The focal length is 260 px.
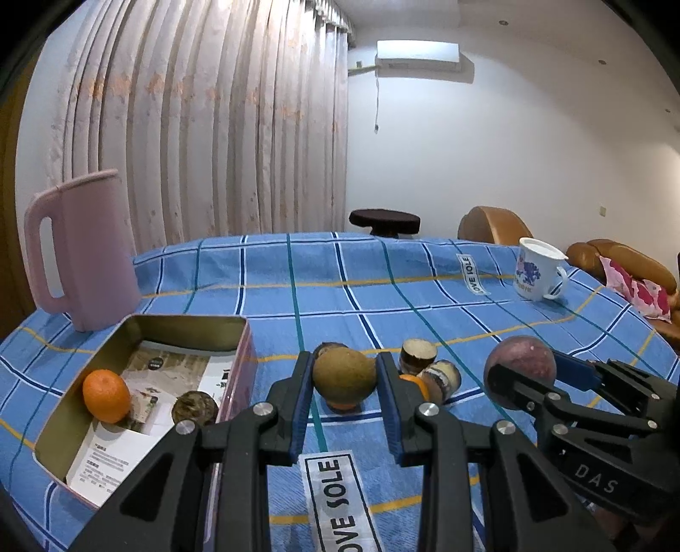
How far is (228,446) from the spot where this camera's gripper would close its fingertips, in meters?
0.079

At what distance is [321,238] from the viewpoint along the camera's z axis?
42.7cm

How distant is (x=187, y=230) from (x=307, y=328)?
1.095m

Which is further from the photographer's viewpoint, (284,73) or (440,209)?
(440,209)

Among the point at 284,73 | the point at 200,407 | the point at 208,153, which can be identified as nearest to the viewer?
the point at 200,407

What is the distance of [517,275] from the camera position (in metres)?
0.410

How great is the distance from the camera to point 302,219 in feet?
6.538

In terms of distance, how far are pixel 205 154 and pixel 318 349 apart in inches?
46.84

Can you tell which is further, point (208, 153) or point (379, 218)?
point (379, 218)

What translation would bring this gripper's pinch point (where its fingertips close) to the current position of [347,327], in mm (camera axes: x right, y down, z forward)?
(6, 5, 169)

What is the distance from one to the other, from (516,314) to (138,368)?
0.500m

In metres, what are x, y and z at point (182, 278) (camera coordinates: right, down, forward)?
(-0.258, -0.023, 0.365)

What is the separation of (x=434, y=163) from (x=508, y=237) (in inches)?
56.57

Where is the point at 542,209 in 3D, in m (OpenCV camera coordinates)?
(2.046, -0.858, 1.999)

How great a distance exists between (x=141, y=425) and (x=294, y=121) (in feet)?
6.216

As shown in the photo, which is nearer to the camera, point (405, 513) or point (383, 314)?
point (405, 513)

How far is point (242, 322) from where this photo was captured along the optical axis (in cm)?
22.7

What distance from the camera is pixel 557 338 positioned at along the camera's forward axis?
0.901ft

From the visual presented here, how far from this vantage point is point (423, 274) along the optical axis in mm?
420

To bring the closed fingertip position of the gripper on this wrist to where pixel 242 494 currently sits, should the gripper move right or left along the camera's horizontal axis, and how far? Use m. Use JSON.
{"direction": "left", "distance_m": 0.023}

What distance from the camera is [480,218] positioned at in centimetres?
140.7

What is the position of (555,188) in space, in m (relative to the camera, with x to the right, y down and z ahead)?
(2.184, -1.071, 1.860)

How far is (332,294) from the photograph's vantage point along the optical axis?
0.371 meters

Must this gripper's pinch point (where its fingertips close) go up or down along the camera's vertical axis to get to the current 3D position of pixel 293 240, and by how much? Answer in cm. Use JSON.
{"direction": "up", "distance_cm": 11.9}

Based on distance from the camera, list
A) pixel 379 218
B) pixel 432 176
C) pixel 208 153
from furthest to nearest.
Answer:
pixel 432 176, pixel 379 218, pixel 208 153

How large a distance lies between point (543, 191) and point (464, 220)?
3.863 ft

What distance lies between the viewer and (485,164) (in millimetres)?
2043
